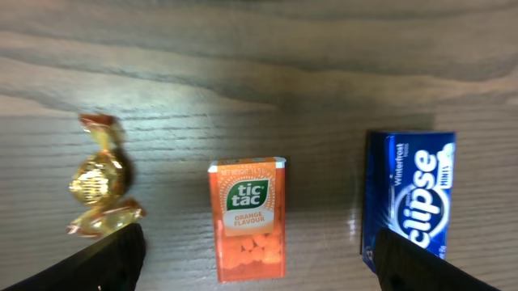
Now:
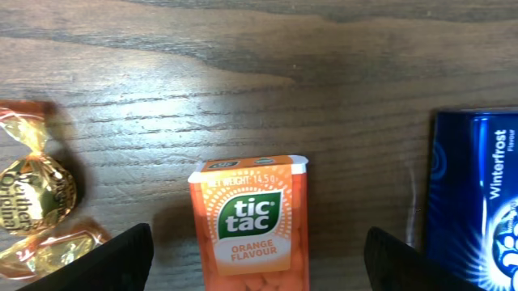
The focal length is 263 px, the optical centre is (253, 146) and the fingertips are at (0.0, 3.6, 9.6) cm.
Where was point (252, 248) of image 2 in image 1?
[248, 217]
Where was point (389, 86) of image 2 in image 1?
[340, 113]
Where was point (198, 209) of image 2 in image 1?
[214, 190]
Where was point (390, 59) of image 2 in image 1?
[340, 96]
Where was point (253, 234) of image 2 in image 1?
[249, 207]
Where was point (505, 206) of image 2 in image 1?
[404, 190]
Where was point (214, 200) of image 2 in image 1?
[225, 184]
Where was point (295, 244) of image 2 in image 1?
[276, 216]
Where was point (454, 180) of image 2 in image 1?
[377, 175]
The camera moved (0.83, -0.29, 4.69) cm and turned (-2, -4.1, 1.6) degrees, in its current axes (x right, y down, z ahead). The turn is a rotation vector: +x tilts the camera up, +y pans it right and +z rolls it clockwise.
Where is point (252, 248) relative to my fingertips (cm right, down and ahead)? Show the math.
Match in image 1: (248, 217)
Lens distortion: small
Corrected for the turn = (248, 217) rotated by (2, 4.1, -1.6) degrees = (269, 207)
Disparity in y = 207 - 248 = -41 px
Pixels from centre = 207 - 146 = 61 px
Depth = (focal length * move down - pixels from centre * move ahead) / disparity = (263 * (-0.29) - 61 * 4.69) / (-41) = (-76.27 - 286.09) / (-41) = -362.36 / (-41) = 8.8 cm
Right of the camera = (x - centre x) * depth / focal length = (252 - 253) * 8.8 / 263 = 0.0 cm
Down from the camera = (y - centre y) * depth / focal length = (248 - 146) * 8.8 / 263 = 3.4 cm
From the fingertips = (right, down, depth) - fingertips = (0.0, 3.4, 8.8) - (0.0, 3.6, 9.6) = (0.0, -0.2, -0.8) cm
Between the fingers? yes
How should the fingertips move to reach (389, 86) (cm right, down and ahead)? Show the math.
Match in image 1: (340, 113)
Lens distortion: small
Corrected for the turn = (340, 113) rotated by (2, 4.1, -1.6) degrees = (361, 100)
Disparity in x = 361 - 389 = -28 px
Pixels from centre = 361 - 253 = 108 px
Depth = (focal length * move right - pixels from centre * move ahead) / disparity = (263 * 0.83 - 108 * 4.69) / (-28) = (218.29 - 506.52) / (-28) = -288.23 / (-28) = 10.3 cm
Right of the camera = (x - centre x) * depth / focal length = (389 - 253) * 10.3 / 263 = 5.3 cm
Down from the camera = (y - centre y) * depth / focal length = (86 - 146) * 10.3 / 263 = -2.3 cm
From the fingertips = (right, down, depth) - fingertips = (5.3, -2.3, 10.3) - (0.0, 3.6, 9.6) = (5.3, -5.9, 0.7) cm
Between the fingers? no
